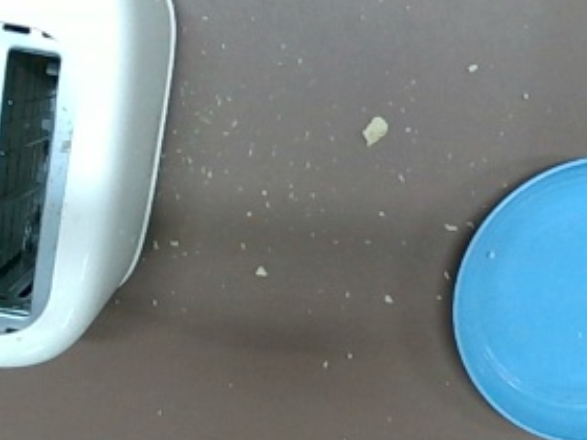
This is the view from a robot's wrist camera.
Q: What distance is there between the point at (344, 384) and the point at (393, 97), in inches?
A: 7.9 in
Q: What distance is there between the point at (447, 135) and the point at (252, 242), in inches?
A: 5.8 in
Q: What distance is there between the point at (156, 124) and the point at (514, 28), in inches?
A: 9.4 in
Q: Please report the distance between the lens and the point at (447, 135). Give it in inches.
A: 21.3 in
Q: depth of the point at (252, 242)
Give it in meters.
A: 0.551 m
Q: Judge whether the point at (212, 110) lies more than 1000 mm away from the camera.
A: nope
